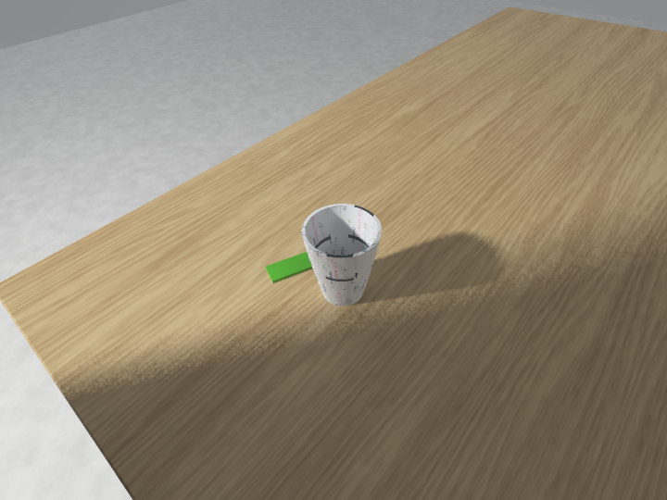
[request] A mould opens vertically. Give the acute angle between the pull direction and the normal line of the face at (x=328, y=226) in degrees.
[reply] 82°
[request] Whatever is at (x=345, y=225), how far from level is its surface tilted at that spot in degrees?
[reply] 81°
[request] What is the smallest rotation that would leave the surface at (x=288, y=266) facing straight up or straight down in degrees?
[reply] 0°
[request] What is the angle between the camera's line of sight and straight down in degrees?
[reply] 44°
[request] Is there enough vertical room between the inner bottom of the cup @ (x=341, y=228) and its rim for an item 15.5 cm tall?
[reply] no
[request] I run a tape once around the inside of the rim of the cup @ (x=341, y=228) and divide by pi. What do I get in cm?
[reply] 6.2 cm
